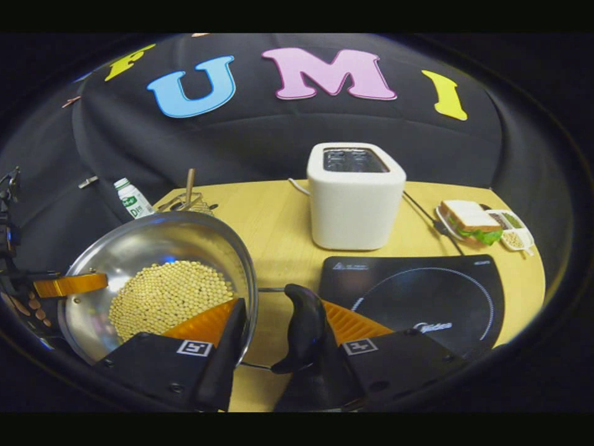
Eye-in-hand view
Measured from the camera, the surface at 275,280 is 10.7 in away.
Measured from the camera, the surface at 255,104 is 17.9 in away.
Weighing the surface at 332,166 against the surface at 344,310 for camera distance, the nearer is the surface at 344,310.
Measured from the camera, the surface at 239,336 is 3.6 in away.
